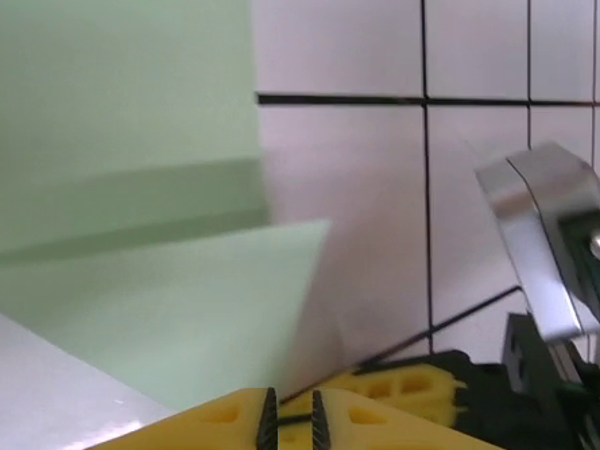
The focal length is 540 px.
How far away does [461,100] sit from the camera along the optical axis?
0.796ft

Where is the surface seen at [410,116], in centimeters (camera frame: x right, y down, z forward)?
(4.5, -4.4, 21.6)

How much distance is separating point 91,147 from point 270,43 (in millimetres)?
66

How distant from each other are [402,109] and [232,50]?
0.084 metres

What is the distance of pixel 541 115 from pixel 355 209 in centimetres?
16.7

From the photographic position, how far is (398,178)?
0.213 meters

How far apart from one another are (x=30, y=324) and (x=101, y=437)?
36 mm

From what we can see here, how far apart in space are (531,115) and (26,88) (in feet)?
0.856

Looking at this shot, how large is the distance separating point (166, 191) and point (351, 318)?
91mm

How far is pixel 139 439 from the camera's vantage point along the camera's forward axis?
71mm

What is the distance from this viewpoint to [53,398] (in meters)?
0.126

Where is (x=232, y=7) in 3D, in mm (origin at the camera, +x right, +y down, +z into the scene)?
(-19, -63, 153)

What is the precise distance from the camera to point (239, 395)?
0.086 m

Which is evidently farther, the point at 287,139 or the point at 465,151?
the point at 465,151

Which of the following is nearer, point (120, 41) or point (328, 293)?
point (120, 41)

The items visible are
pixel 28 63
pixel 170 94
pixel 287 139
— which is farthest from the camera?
pixel 287 139

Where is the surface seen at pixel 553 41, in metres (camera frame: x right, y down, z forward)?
(0.146, -0.106, 0.307)

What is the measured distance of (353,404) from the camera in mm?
82

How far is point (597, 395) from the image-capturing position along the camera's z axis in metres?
0.151

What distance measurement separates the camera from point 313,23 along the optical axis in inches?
6.90

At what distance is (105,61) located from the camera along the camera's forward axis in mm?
128

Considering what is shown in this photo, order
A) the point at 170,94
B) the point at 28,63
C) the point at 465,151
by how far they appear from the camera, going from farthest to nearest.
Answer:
1. the point at 465,151
2. the point at 170,94
3. the point at 28,63
